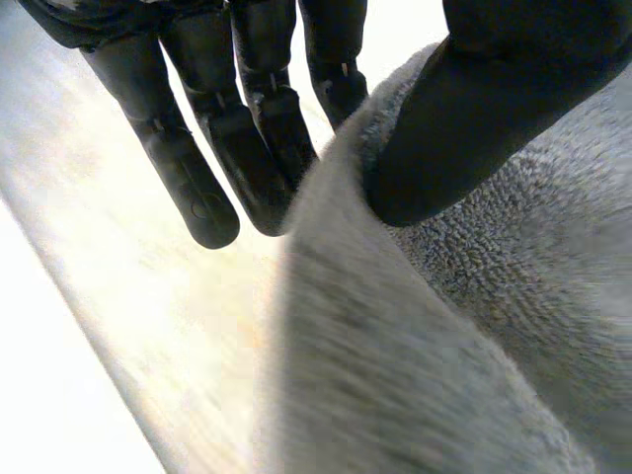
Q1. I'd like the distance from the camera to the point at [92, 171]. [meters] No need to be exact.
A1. 0.77 m or so.

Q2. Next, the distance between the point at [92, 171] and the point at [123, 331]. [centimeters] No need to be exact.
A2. It's about 34 cm.

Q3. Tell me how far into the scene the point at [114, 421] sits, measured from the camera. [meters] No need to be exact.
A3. 0.60 m, roughly.

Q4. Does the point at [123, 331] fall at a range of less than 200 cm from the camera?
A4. Yes.

